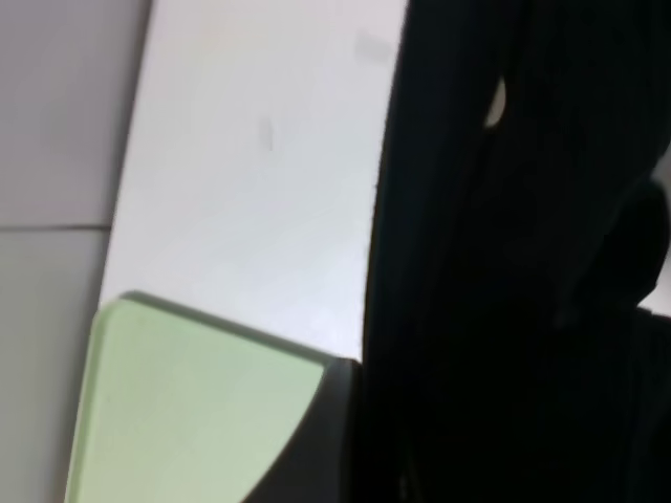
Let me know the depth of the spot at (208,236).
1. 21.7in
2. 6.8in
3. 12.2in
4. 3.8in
1. 21.7in
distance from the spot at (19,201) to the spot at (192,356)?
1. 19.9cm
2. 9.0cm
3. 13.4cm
1. 19.9cm
